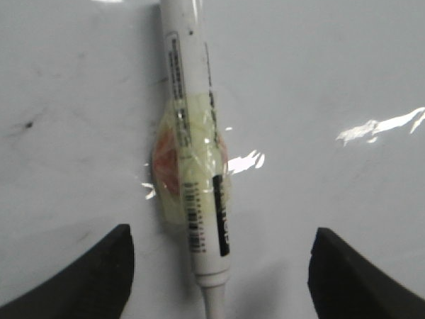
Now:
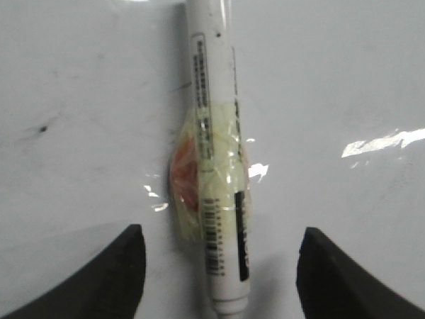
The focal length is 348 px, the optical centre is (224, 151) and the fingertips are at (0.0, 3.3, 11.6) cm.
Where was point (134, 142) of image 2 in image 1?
[117, 134]
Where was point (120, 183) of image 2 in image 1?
[104, 173]
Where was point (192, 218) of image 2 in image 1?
[174, 202]
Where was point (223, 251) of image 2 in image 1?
[203, 230]
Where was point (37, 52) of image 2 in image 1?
[20, 53]
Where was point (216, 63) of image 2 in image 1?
[190, 58]
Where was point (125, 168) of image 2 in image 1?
[108, 158]
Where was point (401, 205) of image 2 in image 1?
[375, 183]
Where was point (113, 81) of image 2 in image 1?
[94, 78]
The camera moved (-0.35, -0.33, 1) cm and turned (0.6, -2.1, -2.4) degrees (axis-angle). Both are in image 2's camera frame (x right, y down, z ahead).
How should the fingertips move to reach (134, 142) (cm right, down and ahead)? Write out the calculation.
Match in image 1: (117, 134)
Lens distortion: small
Without the rotation = (117, 134) rotated by (-0.6, 2.1, 2.4) degrees = (132, 134)
Disparity in y = 134 − 142 = -8 px, too small to triangulate
Depth by eye ≈ 12.5 cm
Right of the camera = (x − centre x) × depth / focal length = (134 − 224) × 12.5 / 348 = -3.2 cm
Down from the camera = (y − centre y) × depth / focal length = (142 − 151) × 12.5 / 348 = -0.3 cm
Offset = (right, down, depth) − fingertips = (-3.2, -0.3, 12.5) − (0.0, 3.3, 11.6) = (-3.2, -3.6, 0.9) cm
Would closing now pinch that exact spot? no
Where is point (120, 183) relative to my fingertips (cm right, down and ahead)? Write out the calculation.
Match in image 1: (104, 173)
Lens distortion: small, but there's too little parallax to triangulate reliably
Depth by eye ≈ 12.3 cm
Right of the camera = (x − centre x) × depth / focal length = (120 − 224) × 12.3 / 348 = -3.7 cm
Down from the camera = (y − centre y) × depth / focal length = (183 − 151) × 12.3 / 348 = 1.1 cm
Offset = (right, down, depth) − fingertips = (-3.7, 1.1, 12.3) − (0.0, 3.3, 11.6) = (-3.7, -2.2, 0.7) cm
Would closing now pinch that exact spot? maybe
